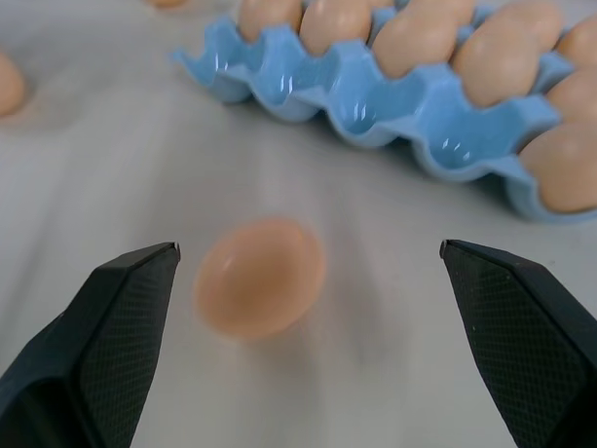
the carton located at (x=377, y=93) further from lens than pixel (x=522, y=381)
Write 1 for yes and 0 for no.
1
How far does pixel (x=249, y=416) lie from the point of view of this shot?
12.5 cm
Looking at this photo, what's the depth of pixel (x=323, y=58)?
21.2 cm
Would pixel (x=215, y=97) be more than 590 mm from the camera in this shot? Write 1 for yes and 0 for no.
0
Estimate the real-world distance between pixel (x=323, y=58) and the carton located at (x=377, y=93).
3.6 cm
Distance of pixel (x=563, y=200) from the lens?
15.3 cm
